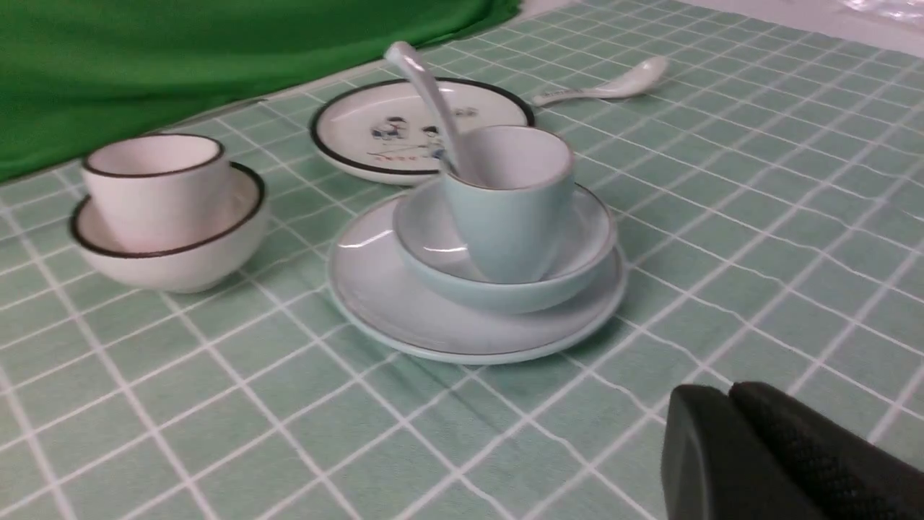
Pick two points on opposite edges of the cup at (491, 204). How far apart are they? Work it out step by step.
Actual span ~ 6.5 cm
Edges: (448, 204), (569, 204)
Span in the image = 569 - 448 = 121 px
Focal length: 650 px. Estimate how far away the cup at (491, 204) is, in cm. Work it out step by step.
Distance from the camera = focal length * actual span / span in the image = 650 * 6.5 / 121 = 34.9 cm
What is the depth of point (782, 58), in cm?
71.4
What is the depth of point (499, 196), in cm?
32.8
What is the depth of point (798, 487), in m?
0.086
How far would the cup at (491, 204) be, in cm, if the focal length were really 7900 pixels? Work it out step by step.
Distance from the camera = focal length * actual span / span in the image = 7900 * 6.5 / 121 = 424.4 cm
